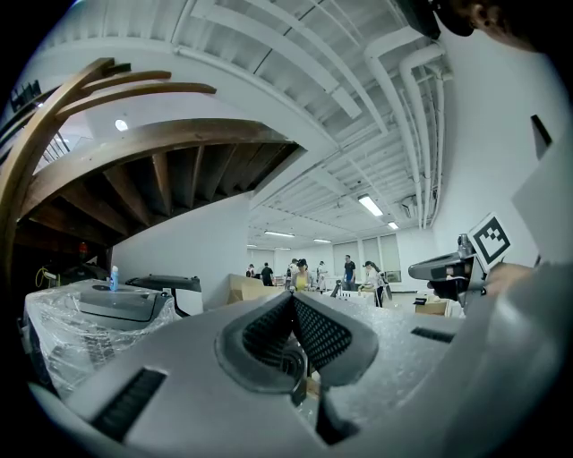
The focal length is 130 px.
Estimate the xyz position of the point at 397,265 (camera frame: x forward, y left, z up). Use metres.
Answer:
(4.523, -4.484, -1.597)

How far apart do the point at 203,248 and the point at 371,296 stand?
13.488 ft

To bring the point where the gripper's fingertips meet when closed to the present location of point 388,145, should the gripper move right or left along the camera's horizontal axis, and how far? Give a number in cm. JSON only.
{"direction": "right", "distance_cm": 123.5}

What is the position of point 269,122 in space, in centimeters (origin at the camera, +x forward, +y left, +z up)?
(91.8, 15.5, 83.9)

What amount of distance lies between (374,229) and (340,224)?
1.67 meters

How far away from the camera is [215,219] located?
5.663 ft

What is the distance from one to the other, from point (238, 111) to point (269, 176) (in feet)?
3.40

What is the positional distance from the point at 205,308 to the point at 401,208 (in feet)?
15.45

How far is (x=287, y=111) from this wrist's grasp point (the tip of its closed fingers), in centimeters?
116.6

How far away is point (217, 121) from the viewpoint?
0.66m

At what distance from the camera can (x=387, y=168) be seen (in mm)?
1705

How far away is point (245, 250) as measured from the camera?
2011 millimetres

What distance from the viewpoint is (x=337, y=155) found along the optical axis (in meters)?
1.23

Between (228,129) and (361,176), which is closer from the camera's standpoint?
(228,129)

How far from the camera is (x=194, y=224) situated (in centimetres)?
152.9

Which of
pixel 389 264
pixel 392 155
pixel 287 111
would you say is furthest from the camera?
pixel 389 264

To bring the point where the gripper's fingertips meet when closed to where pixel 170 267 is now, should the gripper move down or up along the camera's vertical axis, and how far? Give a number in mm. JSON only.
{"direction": "down", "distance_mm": 427}

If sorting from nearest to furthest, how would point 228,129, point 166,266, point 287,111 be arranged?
1. point 228,129
2. point 287,111
3. point 166,266

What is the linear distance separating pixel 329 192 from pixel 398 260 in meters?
4.72

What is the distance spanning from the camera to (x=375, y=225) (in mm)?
4459

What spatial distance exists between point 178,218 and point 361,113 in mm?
2191

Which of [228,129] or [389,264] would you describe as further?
[389,264]

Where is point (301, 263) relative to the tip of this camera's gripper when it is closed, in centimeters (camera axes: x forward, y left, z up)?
(259.5, -25.6, -71.1)

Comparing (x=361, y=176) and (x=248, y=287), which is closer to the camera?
(x=248, y=287)

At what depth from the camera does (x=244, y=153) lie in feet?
3.60

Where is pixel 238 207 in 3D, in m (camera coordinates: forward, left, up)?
(2.013, 0.774, 0.287)

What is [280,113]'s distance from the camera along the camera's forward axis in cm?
84.3
